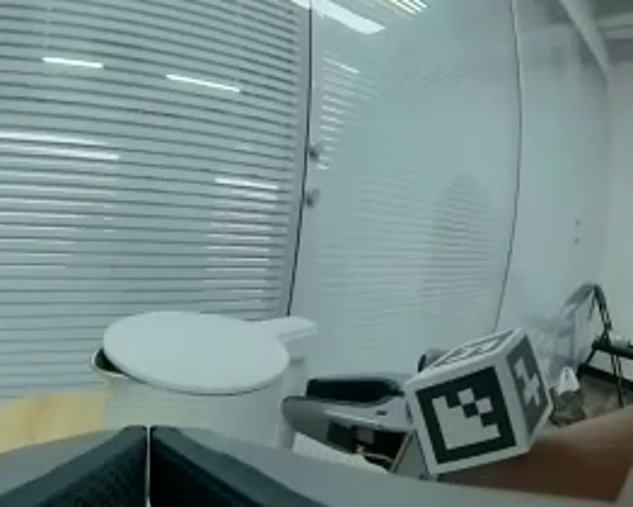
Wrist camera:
How far back from the lens is point 100,225? No need to be exact.
=> Relative to the camera, point 100,225 sits at a depth of 53 cm.
Which is closest to the camera between point 334,307 and point 30,124?
=> Between point 334,307 and point 30,124, the one closer to the camera is point 30,124.
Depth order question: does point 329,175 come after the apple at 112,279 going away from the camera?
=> I don't see an apple.
